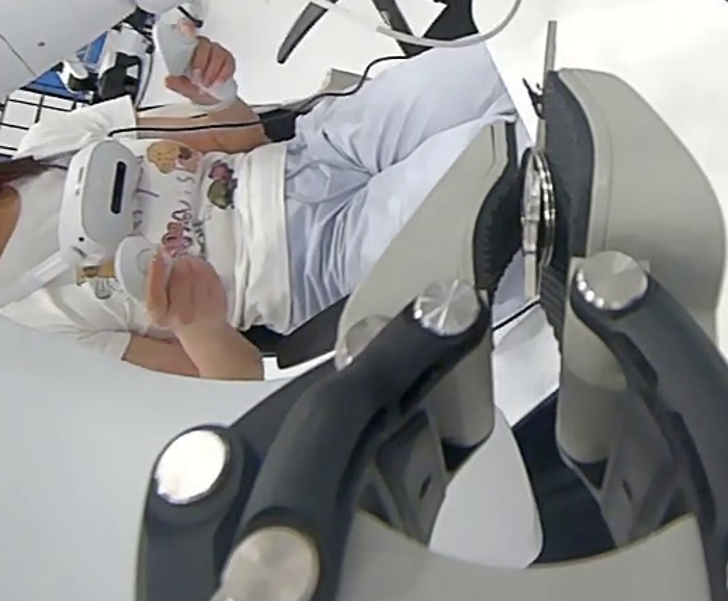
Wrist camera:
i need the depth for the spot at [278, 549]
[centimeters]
6.9 cm.
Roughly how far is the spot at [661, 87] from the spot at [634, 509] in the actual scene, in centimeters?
45.7 cm.
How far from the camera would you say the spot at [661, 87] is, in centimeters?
46.2 cm.
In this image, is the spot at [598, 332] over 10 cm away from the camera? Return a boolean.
False
